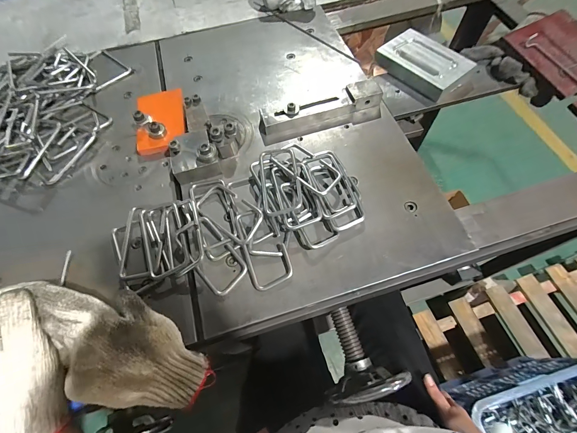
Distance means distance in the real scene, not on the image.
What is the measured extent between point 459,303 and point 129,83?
120.3 cm

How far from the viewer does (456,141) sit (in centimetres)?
137.9

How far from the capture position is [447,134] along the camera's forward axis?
1389 mm

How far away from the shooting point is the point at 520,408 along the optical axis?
30.13 inches

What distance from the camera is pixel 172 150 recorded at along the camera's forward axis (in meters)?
0.415

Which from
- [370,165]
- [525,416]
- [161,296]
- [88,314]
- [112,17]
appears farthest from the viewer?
[525,416]

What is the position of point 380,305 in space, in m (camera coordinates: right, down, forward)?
(0.185, 0.178, 0.567)

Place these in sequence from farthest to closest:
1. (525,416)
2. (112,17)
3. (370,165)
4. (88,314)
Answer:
(525,416) → (112,17) → (370,165) → (88,314)

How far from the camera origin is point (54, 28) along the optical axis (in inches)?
24.49

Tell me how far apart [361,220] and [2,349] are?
1.281ft

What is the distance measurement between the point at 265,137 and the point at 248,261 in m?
0.207

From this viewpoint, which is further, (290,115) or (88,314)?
(290,115)

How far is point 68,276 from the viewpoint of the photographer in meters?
0.369

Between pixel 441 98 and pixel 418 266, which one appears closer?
pixel 418 266

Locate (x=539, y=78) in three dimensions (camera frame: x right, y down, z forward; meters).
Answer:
(0.426, -0.235, 0.481)

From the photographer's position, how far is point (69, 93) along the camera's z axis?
1.699 feet

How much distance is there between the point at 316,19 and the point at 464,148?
1103 millimetres

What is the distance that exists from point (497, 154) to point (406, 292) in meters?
0.748

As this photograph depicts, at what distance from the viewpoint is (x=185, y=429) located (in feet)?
3.405

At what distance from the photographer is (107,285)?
14.04 inches

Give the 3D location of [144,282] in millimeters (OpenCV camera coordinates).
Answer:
(-184, 84, 360)

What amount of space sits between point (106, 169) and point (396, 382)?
0.554 metres
